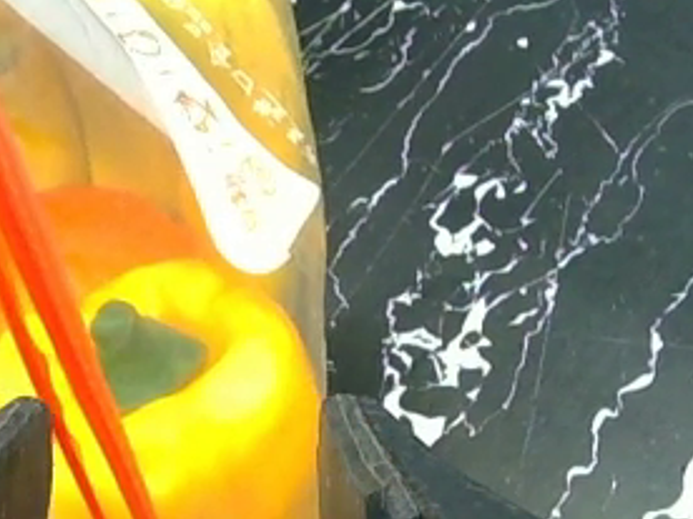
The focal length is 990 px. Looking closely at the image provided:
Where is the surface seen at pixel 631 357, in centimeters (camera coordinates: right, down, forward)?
(10.5, 3.7, 38.1)

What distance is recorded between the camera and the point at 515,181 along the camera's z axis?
42.7 cm

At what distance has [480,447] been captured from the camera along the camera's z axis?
0.379 m

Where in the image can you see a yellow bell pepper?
(214, 492)

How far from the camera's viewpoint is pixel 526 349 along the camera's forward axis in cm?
39.2

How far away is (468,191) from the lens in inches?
16.96

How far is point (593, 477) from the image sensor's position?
1.193 feet

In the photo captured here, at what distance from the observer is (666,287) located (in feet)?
1.277

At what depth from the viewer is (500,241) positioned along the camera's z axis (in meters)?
0.416

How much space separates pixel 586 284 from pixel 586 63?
4.16 inches

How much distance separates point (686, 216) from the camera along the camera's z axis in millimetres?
400

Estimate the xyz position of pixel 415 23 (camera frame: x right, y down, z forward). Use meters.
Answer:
(0.031, -0.112, 0.480)
